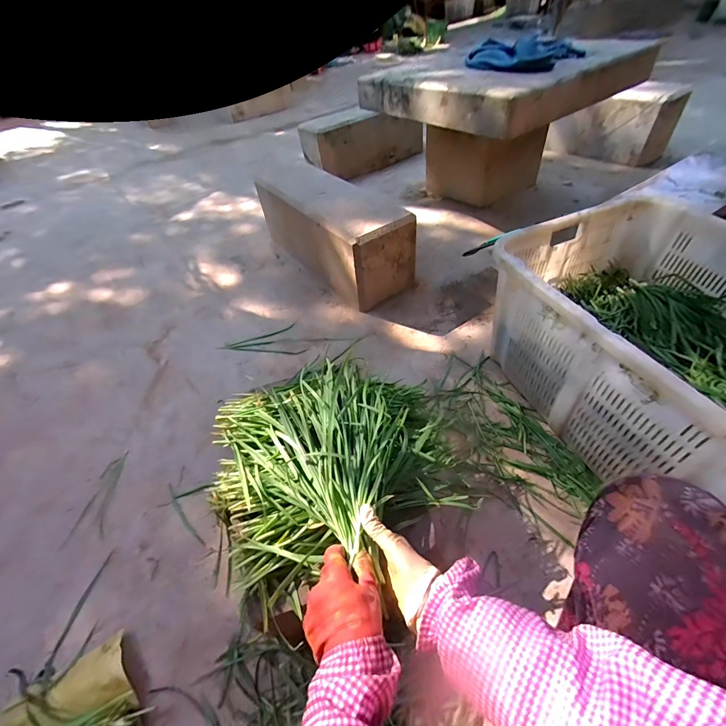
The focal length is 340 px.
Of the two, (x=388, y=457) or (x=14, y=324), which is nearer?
(x=388, y=457)

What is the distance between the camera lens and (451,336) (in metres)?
1.039

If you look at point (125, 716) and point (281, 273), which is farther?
point (281, 273)

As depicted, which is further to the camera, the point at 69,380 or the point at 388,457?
the point at 69,380

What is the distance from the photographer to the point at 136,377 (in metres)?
1.045

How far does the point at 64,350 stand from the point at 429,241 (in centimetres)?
137.2

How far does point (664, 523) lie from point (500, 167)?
4.405 ft

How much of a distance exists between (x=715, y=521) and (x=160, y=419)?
3.569 ft

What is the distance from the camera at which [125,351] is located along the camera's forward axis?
1132mm

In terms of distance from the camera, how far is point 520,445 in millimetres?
790

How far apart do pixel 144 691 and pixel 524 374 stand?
0.947 meters

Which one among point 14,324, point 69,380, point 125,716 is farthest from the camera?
point 14,324

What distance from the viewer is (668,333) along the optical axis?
716 mm

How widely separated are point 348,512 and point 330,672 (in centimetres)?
17.0

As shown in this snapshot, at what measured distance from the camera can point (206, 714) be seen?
541 mm

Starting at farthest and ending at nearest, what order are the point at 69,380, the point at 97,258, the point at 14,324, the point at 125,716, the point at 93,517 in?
1. the point at 97,258
2. the point at 14,324
3. the point at 69,380
4. the point at 93,517
5. the point at 125,716

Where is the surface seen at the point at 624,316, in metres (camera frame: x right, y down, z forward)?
(0.588, -0.105, 0.760)

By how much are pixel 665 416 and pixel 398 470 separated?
411 mm

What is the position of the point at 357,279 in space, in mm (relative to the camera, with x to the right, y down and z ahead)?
(-18, -262, 1059)

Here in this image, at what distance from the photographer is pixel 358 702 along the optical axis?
28.2 centimetres

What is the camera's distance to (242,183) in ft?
6.210

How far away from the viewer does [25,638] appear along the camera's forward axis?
63.2cm

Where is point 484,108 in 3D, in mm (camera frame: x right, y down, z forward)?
(369, -772, 1027)
